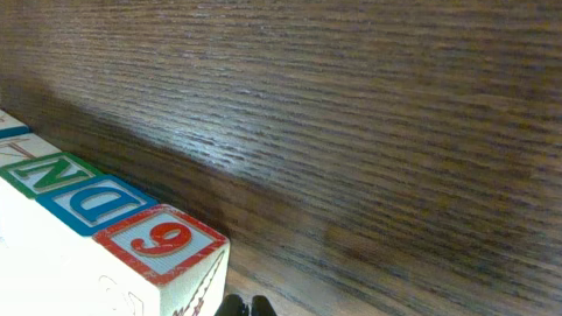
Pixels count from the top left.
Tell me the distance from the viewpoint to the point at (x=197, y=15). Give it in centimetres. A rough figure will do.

about 10 centimetres

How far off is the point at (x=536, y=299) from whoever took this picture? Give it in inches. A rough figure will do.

about 3 inches

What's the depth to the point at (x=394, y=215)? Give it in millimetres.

about 86 millimetres

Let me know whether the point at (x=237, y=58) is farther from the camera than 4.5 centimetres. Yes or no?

yes

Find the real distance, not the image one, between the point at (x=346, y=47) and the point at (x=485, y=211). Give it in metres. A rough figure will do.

about 0.04 metres

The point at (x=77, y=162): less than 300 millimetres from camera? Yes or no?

yes

